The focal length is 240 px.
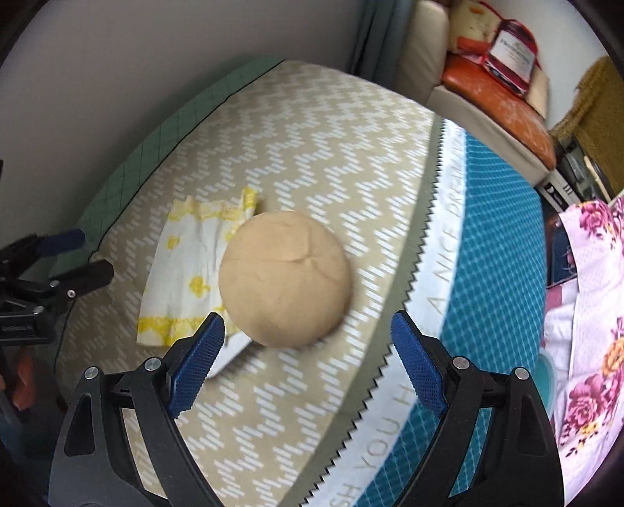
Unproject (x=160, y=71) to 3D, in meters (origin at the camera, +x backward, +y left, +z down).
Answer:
(-0.238, 0.227, -0.277)

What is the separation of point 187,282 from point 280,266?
74 millimetres

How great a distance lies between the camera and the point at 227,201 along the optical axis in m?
0.21

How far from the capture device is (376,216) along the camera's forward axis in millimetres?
220

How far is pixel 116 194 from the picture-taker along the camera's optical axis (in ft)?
0.69

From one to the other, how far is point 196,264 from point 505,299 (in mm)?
309

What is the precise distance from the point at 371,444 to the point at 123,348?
0.23 m

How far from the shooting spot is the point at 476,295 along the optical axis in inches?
7.78

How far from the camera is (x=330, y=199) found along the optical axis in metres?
0.22

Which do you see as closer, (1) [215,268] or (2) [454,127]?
(1) [215,268]

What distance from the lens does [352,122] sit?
0.886 ft

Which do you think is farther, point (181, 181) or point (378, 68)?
point (378, 68)

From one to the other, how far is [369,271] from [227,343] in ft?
0.42

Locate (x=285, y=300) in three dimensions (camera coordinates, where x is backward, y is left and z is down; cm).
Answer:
(-13.7, 1.3, 2.8)

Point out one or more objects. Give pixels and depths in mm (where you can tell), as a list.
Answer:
- crumpled white-and-yellow napkin [183, 273]: 160 mm
- white lettered band [449, 242]
- floral cloth [585, 312]

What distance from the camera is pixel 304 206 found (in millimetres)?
218

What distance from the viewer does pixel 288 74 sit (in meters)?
0.31

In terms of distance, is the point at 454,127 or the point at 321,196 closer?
the point at 321,196
